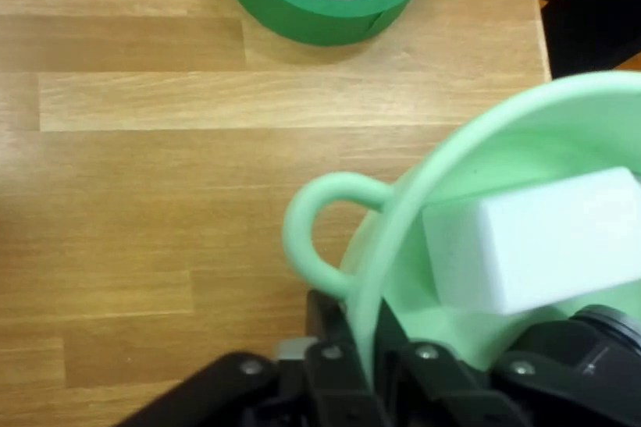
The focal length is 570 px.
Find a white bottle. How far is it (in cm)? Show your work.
Position in the image: (539, 244)
Edges: (540, 185), (564, 300)
Size in the image = sqrt((564 - 540)**2 + (300 - 185)**2) = 117 px
Physical size ~ 3.4 cm
Distance from the camera = focal length * physical size / size in the image = 570 * 3.4 / 117 = 16.6 cm
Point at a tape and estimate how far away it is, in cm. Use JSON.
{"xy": [317, 18], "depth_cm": 24.8}
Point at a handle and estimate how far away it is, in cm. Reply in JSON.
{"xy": [341, 186], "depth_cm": 15.8}
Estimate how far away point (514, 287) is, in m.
0.16
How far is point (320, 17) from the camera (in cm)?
24.8
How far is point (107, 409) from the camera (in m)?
0.23
